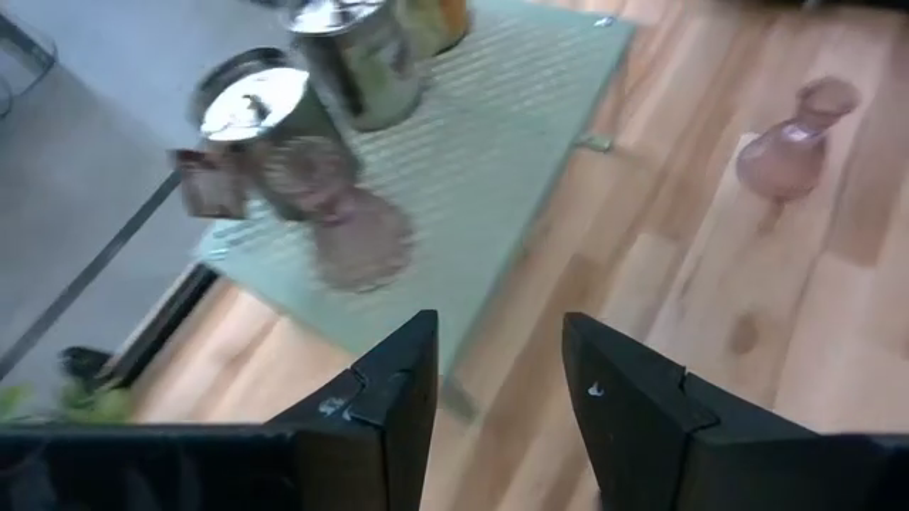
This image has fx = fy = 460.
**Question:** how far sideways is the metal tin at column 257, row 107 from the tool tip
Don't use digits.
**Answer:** Left twelve centimetres

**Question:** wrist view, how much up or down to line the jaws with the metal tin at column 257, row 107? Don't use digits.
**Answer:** Up five centimetres

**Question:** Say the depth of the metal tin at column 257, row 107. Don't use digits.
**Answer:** Twenty-six centimetres

